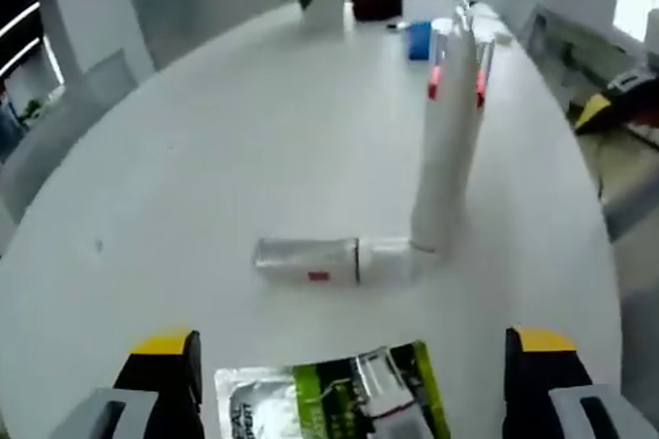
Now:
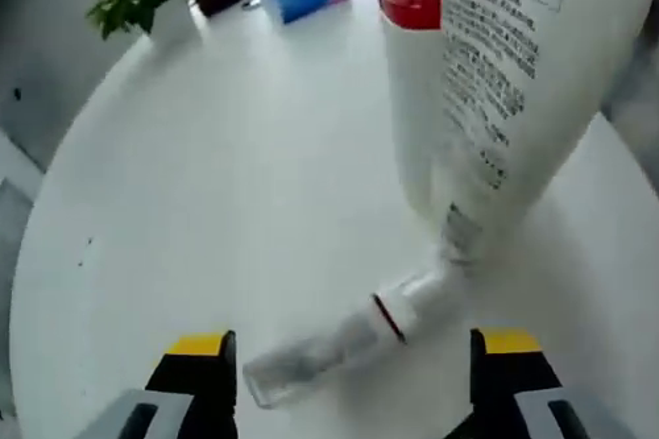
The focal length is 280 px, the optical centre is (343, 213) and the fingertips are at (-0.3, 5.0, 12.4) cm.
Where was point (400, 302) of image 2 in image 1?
[368, 252]
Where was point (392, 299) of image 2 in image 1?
[365, 248]
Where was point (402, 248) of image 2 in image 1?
[392, 220]
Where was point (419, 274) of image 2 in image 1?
[390, 243]
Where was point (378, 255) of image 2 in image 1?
[374, 221]
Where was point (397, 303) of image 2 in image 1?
[367, 252]
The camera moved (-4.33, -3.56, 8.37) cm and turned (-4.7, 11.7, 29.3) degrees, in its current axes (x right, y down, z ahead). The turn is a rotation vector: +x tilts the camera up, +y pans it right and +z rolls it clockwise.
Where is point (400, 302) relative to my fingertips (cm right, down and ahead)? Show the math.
Same point in image 1: (368, 252)
Lens distortion: small
Corrected for the turn = (368, 252) rotated by (4.7, -11.7, -29.3) degrees = (323, 227)
Parallax in x = 323 - 400 = -77 px
Pixels from centre = 323 - 343 = -20 px
Depth = (focal length × move right - pixels from centre × move ahead) / parallax = (280 × (-4.33) - (-20) × 8.37) / (-77) = (-1212.4 - (-167.4)) / (-77) = -1045 / (-77) = 13.6 cm
Right of the camera ≈ 2.9 cm
Down from the camera ≈ 4.5 cm
From the fingertips = (right, down, depth) - fingertips = (2.9, 4.5, 13.6) - (-0.3, 5.0, 12.4) = (3.2, -0.5, 1.2) cm
Is that point where the fingertips would close? maybe
